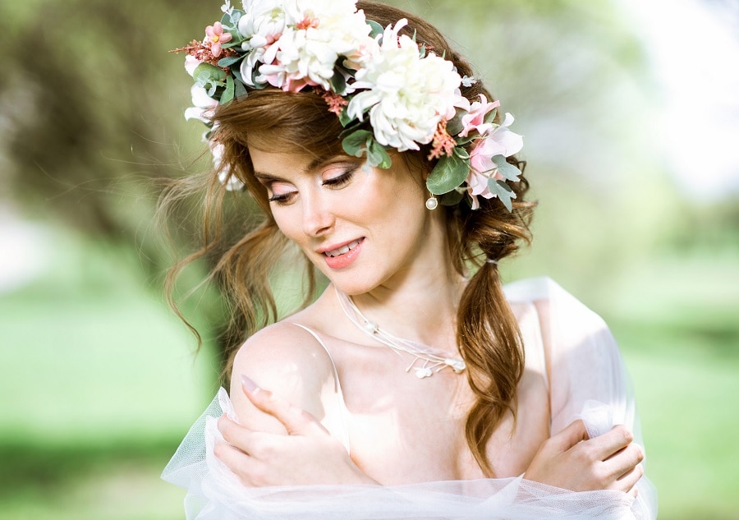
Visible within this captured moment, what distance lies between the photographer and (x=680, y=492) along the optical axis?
8891 millimetres

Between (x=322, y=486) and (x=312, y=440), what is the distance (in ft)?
0.37

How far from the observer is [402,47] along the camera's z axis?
2.21 meters

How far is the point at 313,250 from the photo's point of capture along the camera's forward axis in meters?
2.33

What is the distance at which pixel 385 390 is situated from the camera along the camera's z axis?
242 centimetres

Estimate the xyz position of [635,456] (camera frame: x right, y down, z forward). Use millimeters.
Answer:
(724, 533, 2273)

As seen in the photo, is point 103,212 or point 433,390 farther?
point 103,212

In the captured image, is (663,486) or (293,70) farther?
(663,486)

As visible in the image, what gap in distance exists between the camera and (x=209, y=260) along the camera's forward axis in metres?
4.14

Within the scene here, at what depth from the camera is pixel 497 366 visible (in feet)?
8.33

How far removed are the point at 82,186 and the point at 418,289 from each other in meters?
3.72

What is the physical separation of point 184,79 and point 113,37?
22.2 inches

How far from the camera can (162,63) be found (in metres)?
5.43

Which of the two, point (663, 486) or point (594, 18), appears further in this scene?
point (663, 486)

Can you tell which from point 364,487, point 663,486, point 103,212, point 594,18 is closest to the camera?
point 364,487

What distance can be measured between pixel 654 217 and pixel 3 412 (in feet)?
34.4

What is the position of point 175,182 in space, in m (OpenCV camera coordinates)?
(-0.65, -0.26, 2.81)

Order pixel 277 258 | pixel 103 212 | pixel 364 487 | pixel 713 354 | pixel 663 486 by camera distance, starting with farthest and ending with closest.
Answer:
pixel 713 354
pixel 663 486
pixel 103 212
pixel 277 258
pixel 364 487

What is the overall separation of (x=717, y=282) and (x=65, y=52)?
1431 centimetres

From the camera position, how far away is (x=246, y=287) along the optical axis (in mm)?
3078

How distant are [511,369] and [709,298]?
15393 millimetres

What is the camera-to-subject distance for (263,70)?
7.14ft

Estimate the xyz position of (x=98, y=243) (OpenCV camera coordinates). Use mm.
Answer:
(-1920, -117, 5938)
